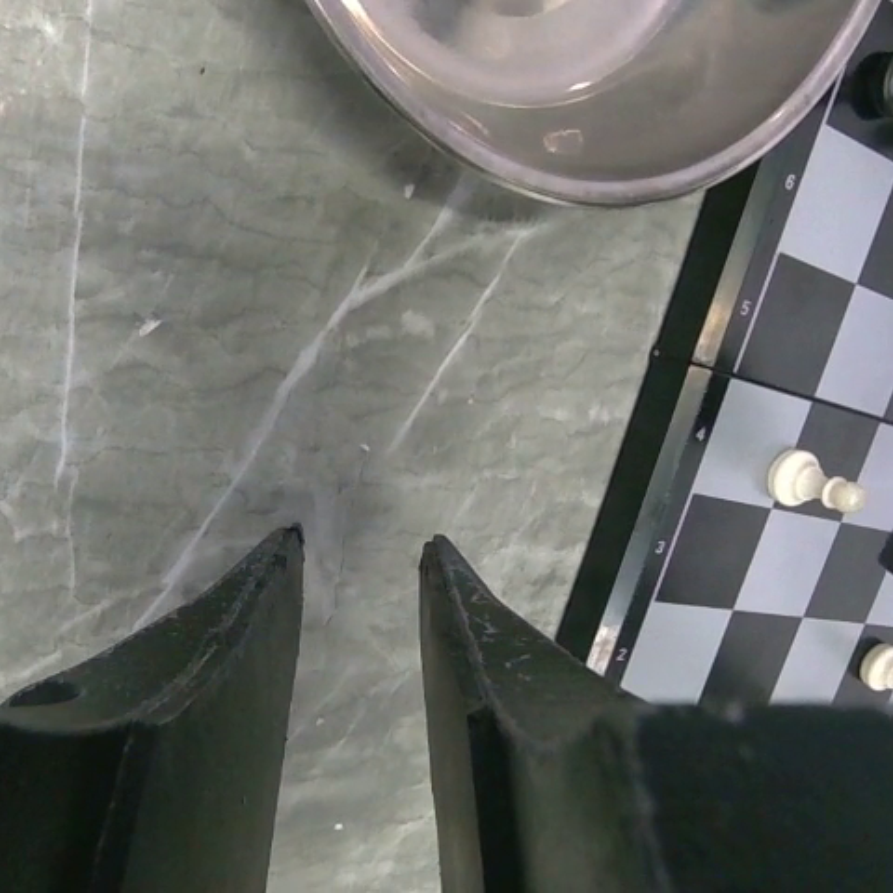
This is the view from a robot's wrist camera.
[request] Would tapping the steel bowl at pixel <605, 101> from the right move it closer to the middle of the image?
[reply] Yes
[request] With x growing to the right, is centre_x minus the steel bowl at pixel <605, 101>'s x greater than zero?
[reply] No
